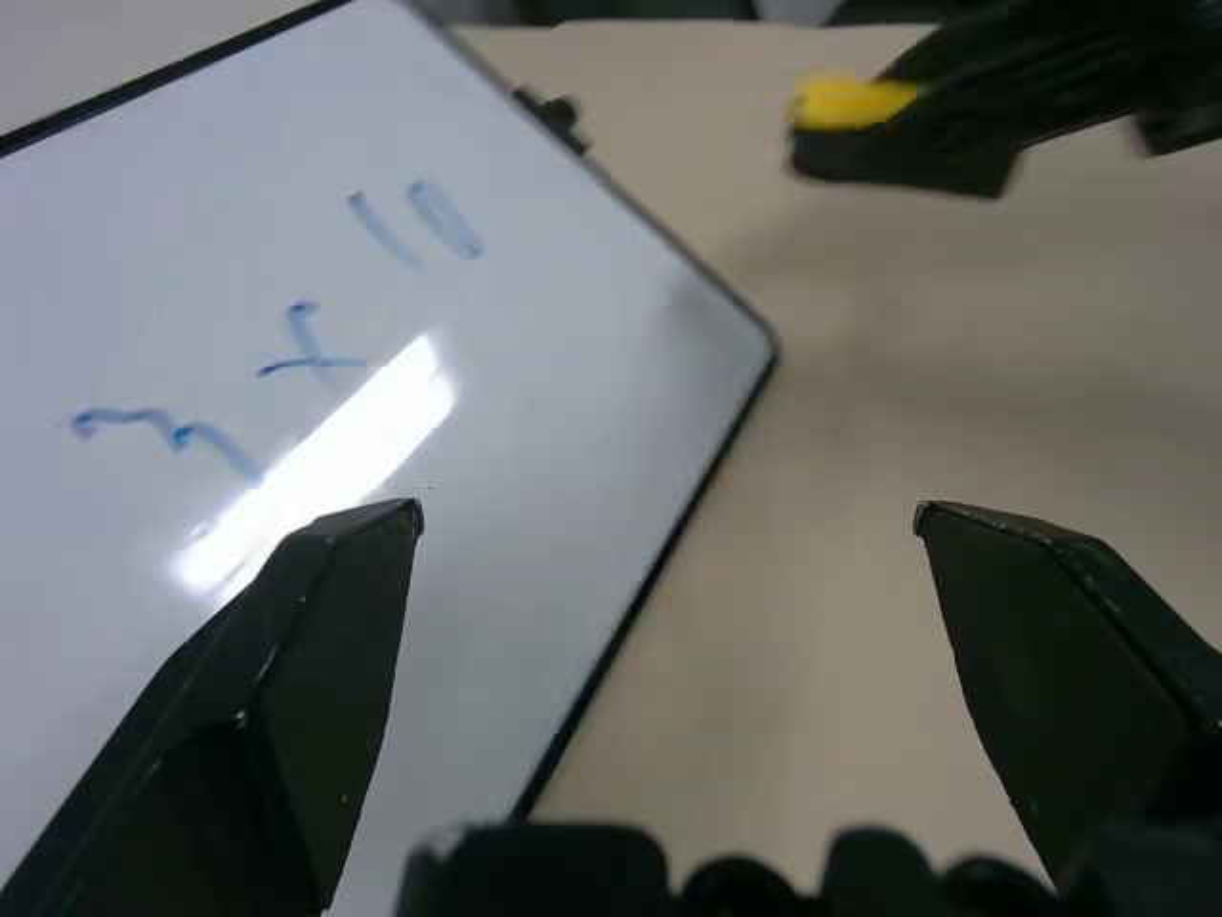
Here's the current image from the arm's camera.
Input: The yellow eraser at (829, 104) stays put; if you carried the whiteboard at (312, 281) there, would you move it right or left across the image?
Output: Right.
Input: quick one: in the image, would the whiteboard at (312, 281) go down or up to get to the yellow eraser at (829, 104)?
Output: Up.
